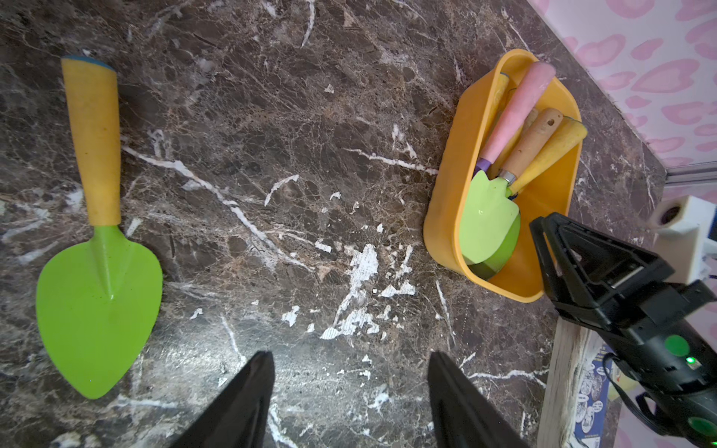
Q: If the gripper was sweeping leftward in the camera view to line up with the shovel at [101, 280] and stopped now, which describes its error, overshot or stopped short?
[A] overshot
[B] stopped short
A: B
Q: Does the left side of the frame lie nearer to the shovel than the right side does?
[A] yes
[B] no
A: A
